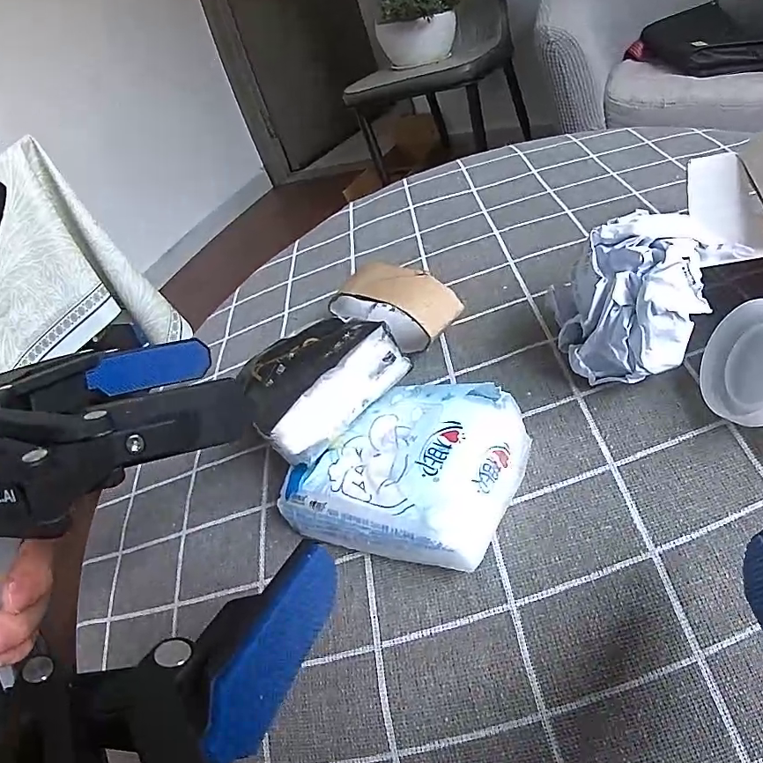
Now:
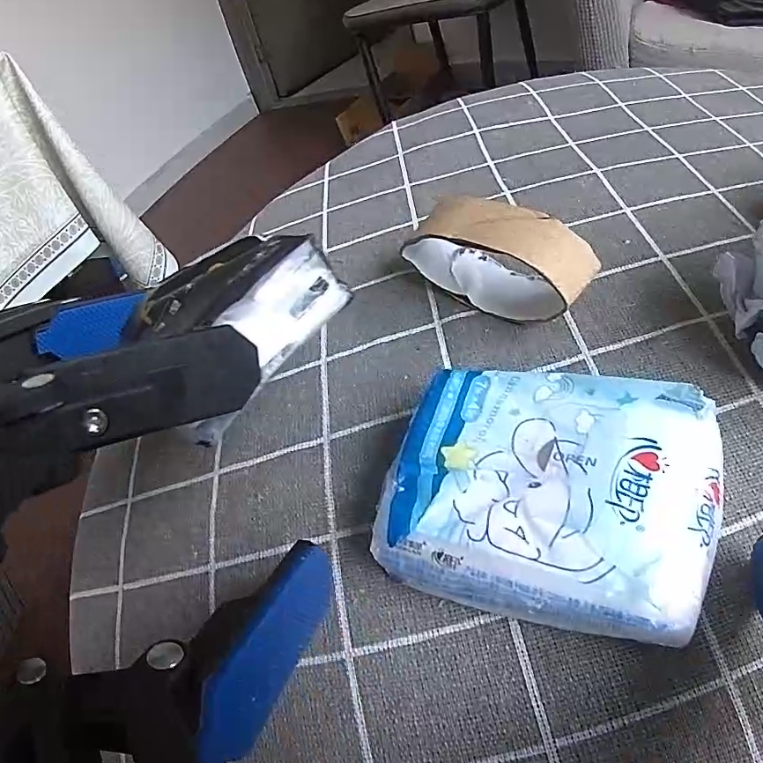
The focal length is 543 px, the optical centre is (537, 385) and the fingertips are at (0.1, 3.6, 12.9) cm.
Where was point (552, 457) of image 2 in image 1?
[391, 437]
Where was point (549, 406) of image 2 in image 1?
[398, 406]
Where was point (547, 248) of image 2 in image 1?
[421, 297]
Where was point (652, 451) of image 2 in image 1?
[455, 430]
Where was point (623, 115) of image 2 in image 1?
[533, 181]
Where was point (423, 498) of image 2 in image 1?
[311, 468]
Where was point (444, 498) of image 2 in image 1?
[322, 467]
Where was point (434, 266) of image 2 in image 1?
[354, 317]
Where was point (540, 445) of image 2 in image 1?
[386, 430]
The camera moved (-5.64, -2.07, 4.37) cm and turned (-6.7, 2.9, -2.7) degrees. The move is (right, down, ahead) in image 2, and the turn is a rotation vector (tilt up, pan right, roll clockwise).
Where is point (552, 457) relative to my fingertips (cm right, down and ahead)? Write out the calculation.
In image 1: (391, 437)
Lens distortion: small
With the camera's turn undone = (391, 437) rotated by (6.7, -2.9, 2.7) degrees = (361, 366)
Shift in x = 361 − 552 = -191 px
Pixels from centre = 361 − 537 = -176 px
Depth = (focal length × move right − pixels from centre × move ahead) / shift = (543 × (-5.64) − (-176) × 4.37) / (-191) = (-3062.52 − (-769.12)) / (-191) = -2293.4 / (-191) = 12.0 cm
Right of the camera = (x − centre x) × depth / focal length = (552 − 537) × 12.0 / 543 = 0.3 cm
Down from the camera = (y − centre y) × depth / focal length = (457 − 385) × 12.0 / 543 = 1.6 cm
From the fingertips = (right, down, depth) − fingertips = (0.3, 1.6, 12.0) − (0.1, 3.6, 12.9) = (0.2, -2.0, -0.9) cm
Is that point where the fingertips would close? no
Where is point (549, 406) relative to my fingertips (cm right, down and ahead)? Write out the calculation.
In image 1: (398, 406)
Lens distortion: small
With the camera's turn undone = (398, 406) rotated by (6.7, -2.9, 2.7) degrees = (368, 335)
Shift in x = 368 − 549 = -181 px
Pixels from centre = 368 − 537 = -169 px
Depth = (focal length × move right − pixels from centre × move ahead) / shift = (543 × (-5.64) − (-169) × 4.37) / (-181) = (-3062.52 − (-738.53)) / (-181) = -2323.99 / (-181) = 12.8 cm
Right of the camera = (x − centre x) × depth / focal length = (549 − 537) × 12.8 / 543 = 0.3 cm
Down from the camera = (y − centre y) × depth / focal length = (406 − 385) × 12.8 / 543 = 0.5 cm
From the fingertips = (right, down, depth) − fingertips = (0.3, 0.5, 12.8) − (0.1, 3.6, 12.9) = (0.2, -3.1, -0.1) cm
Is that point where the fingertips would close? no
